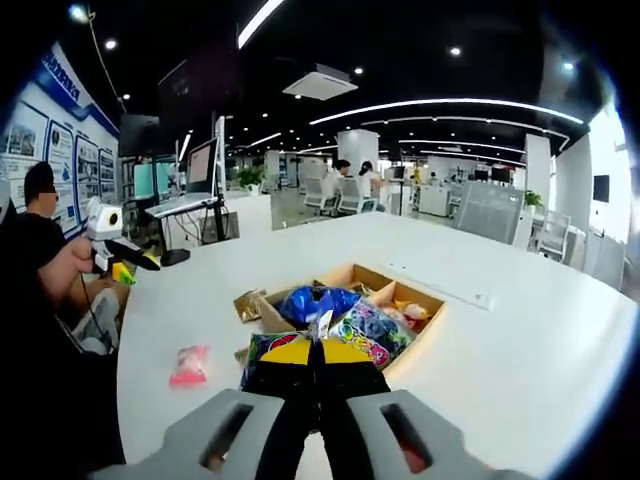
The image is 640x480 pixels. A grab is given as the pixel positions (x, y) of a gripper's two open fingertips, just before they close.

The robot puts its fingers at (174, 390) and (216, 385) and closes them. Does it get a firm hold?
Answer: No

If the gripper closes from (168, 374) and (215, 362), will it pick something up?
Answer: Yes

